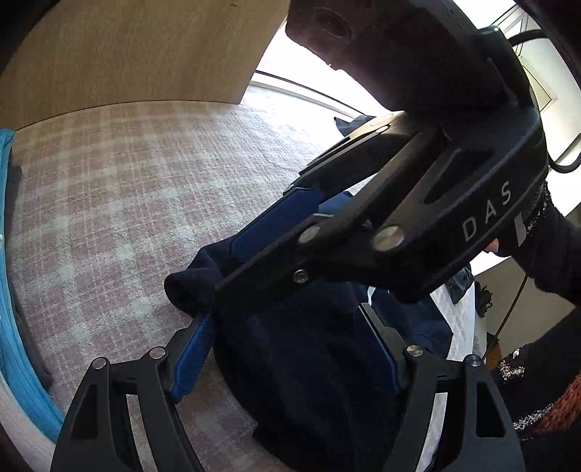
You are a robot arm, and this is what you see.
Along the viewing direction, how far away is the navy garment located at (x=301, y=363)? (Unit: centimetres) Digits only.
12.2

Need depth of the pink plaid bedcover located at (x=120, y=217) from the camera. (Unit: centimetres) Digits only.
11.8

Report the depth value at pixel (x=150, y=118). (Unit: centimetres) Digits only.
17.5

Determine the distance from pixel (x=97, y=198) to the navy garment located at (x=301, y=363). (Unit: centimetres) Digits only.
17.6

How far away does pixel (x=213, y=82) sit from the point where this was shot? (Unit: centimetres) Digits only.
22.6

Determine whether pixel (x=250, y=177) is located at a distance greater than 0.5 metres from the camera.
Nope.

